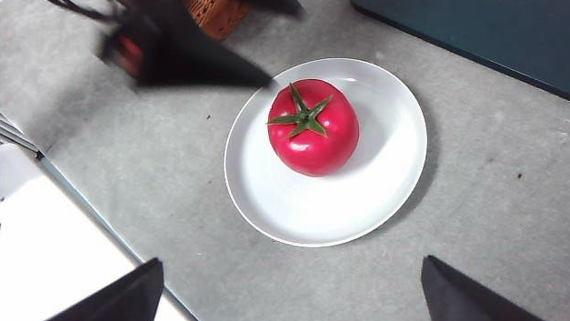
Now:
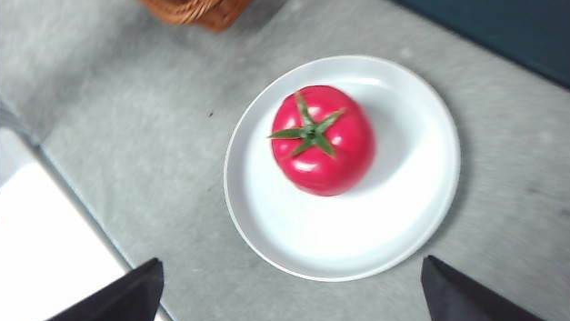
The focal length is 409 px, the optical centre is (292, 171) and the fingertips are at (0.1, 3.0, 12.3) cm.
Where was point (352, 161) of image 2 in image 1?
[340, 143]
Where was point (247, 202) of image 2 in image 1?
[246, 188]
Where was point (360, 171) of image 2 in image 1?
[346, 154]
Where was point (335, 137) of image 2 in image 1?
[325, 120]
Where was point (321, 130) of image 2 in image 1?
[313, 115]
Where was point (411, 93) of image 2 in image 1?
[386, 87]
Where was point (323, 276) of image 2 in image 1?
[316, 243]
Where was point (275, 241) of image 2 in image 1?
[273, 219]
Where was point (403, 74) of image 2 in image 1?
[378, 71]
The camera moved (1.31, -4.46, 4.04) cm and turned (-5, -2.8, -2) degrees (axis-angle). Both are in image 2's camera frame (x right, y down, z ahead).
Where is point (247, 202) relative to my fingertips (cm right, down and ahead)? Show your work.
In image 1: (246, 188)
Lens distortion: small
With the camera's turn undone = (246, 188) rotated by (5, 2.8, 2) degrees = (266, 151)
Shift in y = 151 - 202 = -51 px
Pixels from centre = 151 - 171 = -20 px
Depth = (focal length * move down - pixels from centre * move ahead) / shift = (409 * (-4.46) - (-20) * 4.04) / (-51) = (-1824.14 - (-80.8)) / (-51) = -1743.34 / (-51) = 34.2 cm
Right of the camera = (x - centre x) * depth / focal length = (247 - 292) * 34.2 / 409 = -3.8 cm
Down from the camera = (y - centre y) * depth / focal length = (202 - 171) * 34.2 / 409 = 2.6 cm
From the fingertips = (right, down, depth) - fingertips = (-3.8, 2.6, 34.2) - (0.1, 3.0, 12.3) = (-3.9, -0.4, 21.9) cm
Between the fingers? no
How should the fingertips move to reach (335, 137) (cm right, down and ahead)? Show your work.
In image 1: (325, 120)
Lens distortion: small
With the camera's turn undone = (325, 120) rotated by (5, 2.8, 2) degrees = (348, 84)
Shift in y = 84 - 137 = -53 px
Pixels from centre = 84 - 171 = -87 px
Depth = (focal length * move down - pixels from centre * move ahead) / shift = (409 * (-4.46) - (-87) * 4.04) / (-53) = (-1824.14 - (-351.48)) / (-53) = -1472.66 / (-53) = 27.8 cm
Right of the camera = (x - centre x) * depth / focal length = (335 - 292) * 27.8 / 409 = 2.9 cm
Down from the camera = (y - centre y) * depth / focal length = (137 - 171) * 27.8 / 409 = -2.3 cm
From the fingertips = (right, down, depth) - fingertips = (2.9, -2.3, 27.8) - (0.1, 3.0, 12.3) = (2.8, -5.3, 15.5) cm
Between the fingers? no
